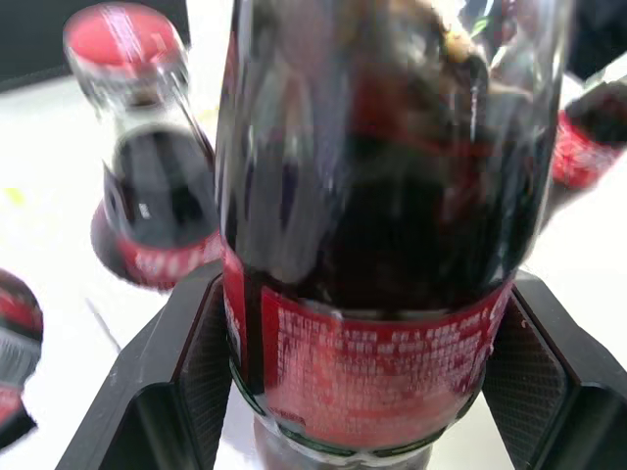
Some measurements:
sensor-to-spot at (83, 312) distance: 150 millimeters
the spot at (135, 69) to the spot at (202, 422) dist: 93 millimeters
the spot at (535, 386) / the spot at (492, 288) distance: 21 millimeters
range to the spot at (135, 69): 106 millimeters
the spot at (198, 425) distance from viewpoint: 64 millimeters
